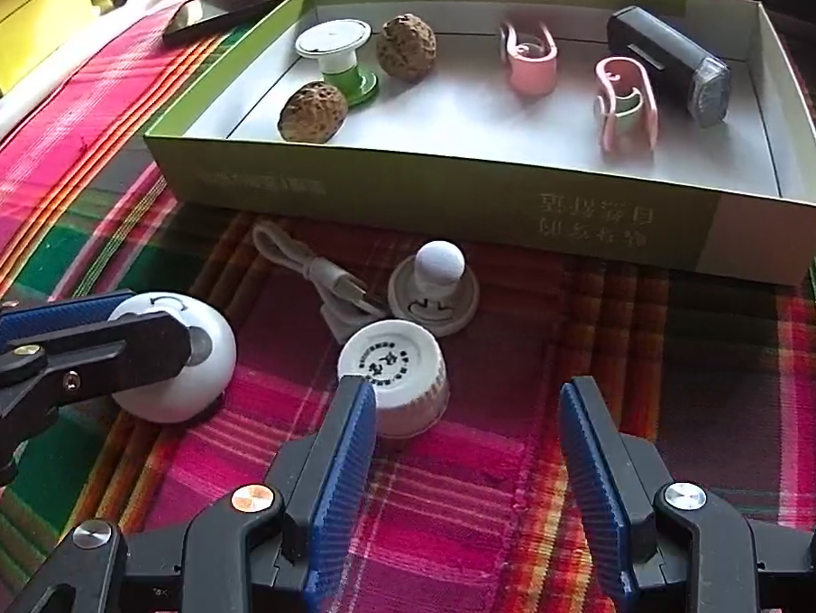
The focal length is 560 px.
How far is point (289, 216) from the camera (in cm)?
20.1
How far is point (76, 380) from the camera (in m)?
0.11
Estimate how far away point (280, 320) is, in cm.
17.1
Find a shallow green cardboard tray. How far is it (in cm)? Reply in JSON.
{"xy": [466, 188], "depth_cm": 16.3}
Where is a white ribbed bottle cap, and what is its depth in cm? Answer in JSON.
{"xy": [396, 379], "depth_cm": 13.3}
